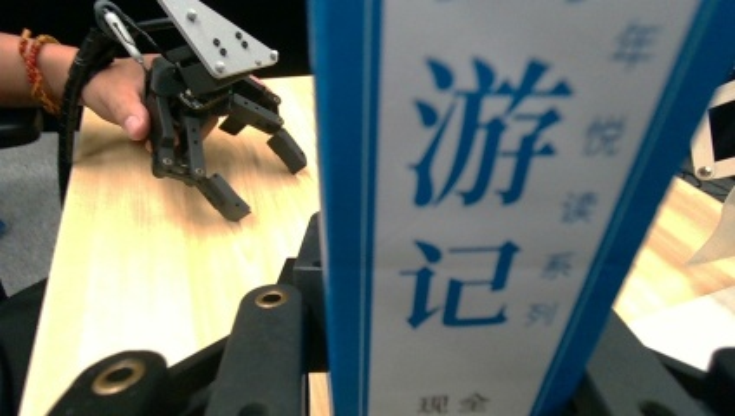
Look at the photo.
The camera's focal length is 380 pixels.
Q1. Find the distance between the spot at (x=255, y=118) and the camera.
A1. ~0.330m.

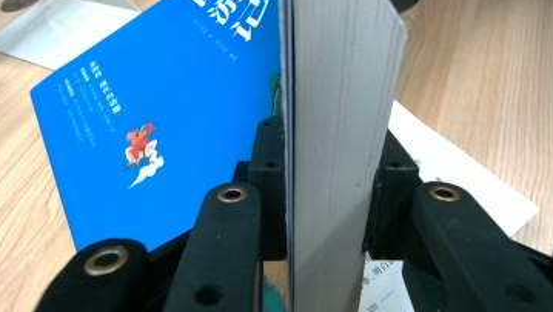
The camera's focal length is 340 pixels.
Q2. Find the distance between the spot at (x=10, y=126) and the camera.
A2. ~0.255m.

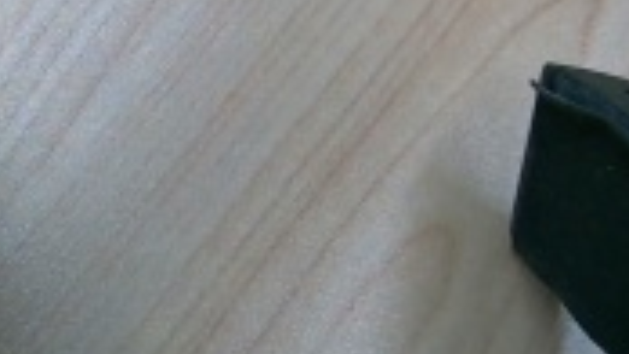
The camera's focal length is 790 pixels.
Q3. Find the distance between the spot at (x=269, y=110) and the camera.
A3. ~0.109m.

